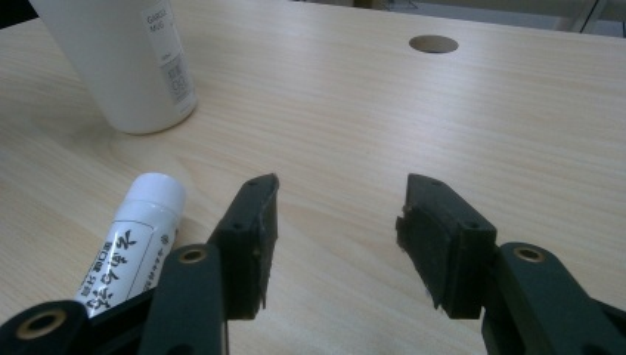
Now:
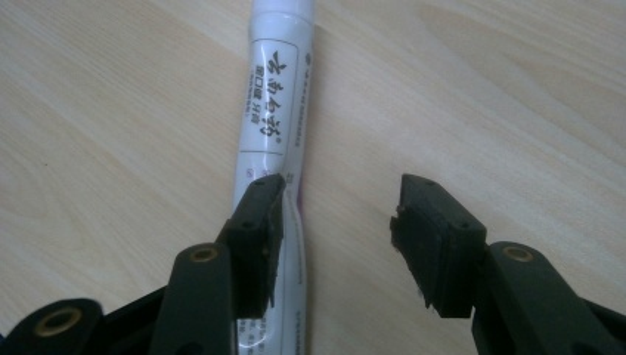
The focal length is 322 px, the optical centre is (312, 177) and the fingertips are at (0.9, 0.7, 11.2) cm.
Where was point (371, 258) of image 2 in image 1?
out of view
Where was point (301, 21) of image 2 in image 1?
[166, 210]
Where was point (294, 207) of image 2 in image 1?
out of view
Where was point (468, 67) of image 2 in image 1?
[321, 249]
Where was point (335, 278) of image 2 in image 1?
out of view
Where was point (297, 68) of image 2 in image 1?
[149, 245]
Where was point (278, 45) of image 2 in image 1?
[132, 225]
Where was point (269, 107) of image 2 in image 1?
[106, 279]
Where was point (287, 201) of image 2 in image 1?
out of view
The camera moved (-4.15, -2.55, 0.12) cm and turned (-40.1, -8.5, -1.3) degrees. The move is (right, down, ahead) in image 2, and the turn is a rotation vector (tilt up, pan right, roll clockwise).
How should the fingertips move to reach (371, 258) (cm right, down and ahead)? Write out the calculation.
Match in image 1: out of view, so can't triangulate
Estimated depth ≈ 14.3 cm
Right of the camera = (x − centre x) × depth / focal length = (371 − 312) × 14.3 / 322 = 2.6 cm
Down from the camera = (y − centre y) × depth / focal length = (258 − 177) × 14.3 / 322 = 3.6 cm
Offset = (right, down, depth) − fingertips = (2.6, 3.6, 14.3) − (0.9, 0.7, 11.2) = (1.7, 2.9, 3.1) cm
Would closing now pinch that exact spot? no
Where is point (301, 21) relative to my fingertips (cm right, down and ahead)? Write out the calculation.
Match in image 1: (166, 210)
Lens distortion: small
With the camera's turn undone = (166, 210) rotated by (40.1, 8.5, 1.3) degrees = (201, -40)
Parallax in x = 201 − 301 = -100 px
Pixels from centre = 201 − 312 = -111 px
Depth = (focal length × move right − pixels from centre × move ahead) / parallax = (322 × (-4.15) − (-111) × 0.12) / (-100) = (-1336.3 − (-13.32)) / (-100) = -1322.98 / (-100) = 13.2 cm
Right of the camera = (x − centre x) × depth / focal length = (301 − 312) × 13.2 / 322 = -0.5 cm
Down from the camera = (y − centre y) × depth / focal length = (21 − 177) × 13.2 / 322 = -6.4 cm
Offset = (right, down, depth) − fingertips = (-0.5, -6.4, 13.2) − (0.9, 0.7, 11.2) = (-1.4, -7.1, 2.0) cm
Would closing now pinch that exact spot? no
